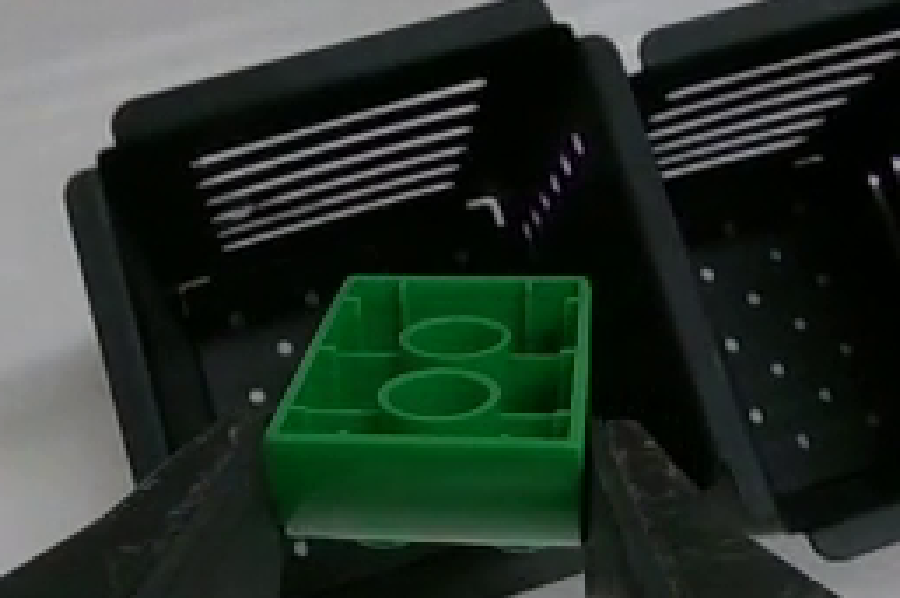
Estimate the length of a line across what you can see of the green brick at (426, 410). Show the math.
Actual span ≈ 3.2 cm
Edge pixels: (278, 410), (586, 410)
Span in pixels = 586 - 278 = 308 px
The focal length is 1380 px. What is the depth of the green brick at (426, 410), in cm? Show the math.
Depth = focal length * actual span / span in pixels = 1380 * 3.2 / 308 = 14.3 cm
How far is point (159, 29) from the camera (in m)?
0.315
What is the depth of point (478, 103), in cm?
22.9
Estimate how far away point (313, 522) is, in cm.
13.9
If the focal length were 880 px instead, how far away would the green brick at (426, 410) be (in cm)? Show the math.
Depth = focal length * actual span / span in pixels = 880 * 3.2 / 308 = 9.1 cm
